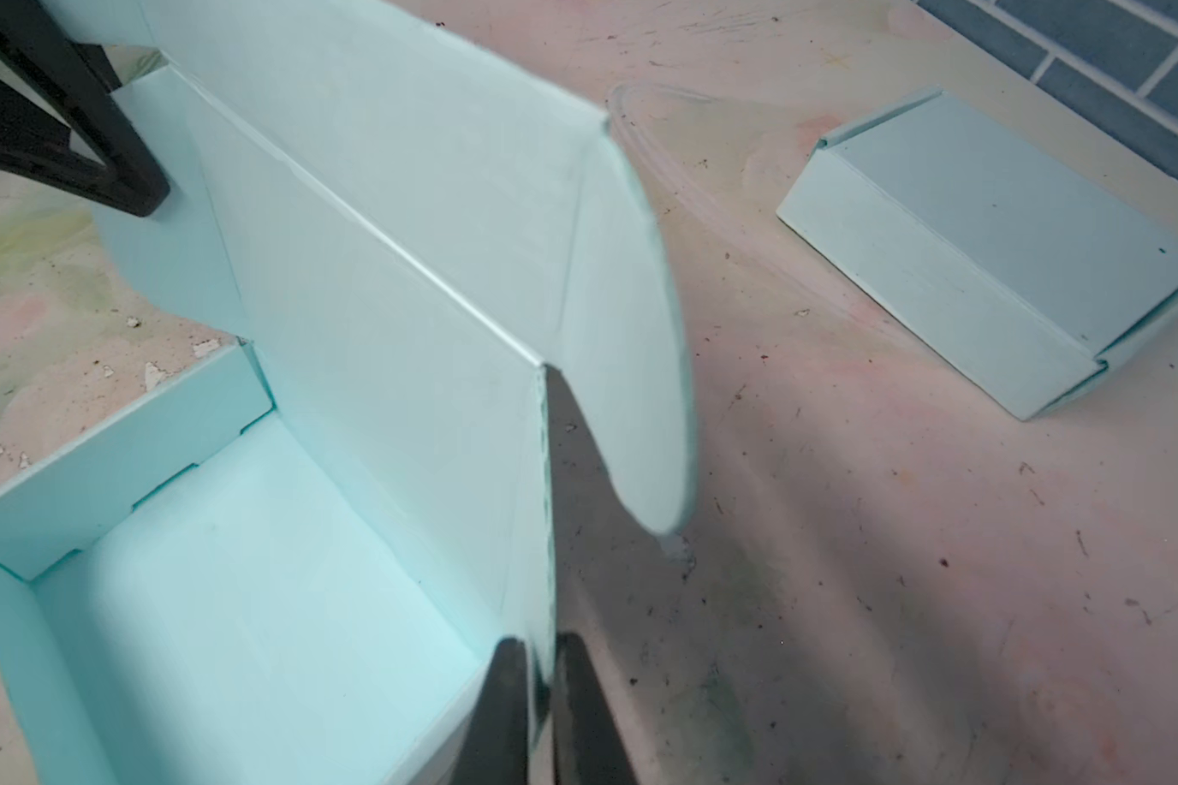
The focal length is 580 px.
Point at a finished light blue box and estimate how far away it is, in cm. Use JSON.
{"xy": [1015, 265], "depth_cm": 26.0}
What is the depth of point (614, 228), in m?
0.073
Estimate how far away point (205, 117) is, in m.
0.155
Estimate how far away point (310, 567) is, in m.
0.217
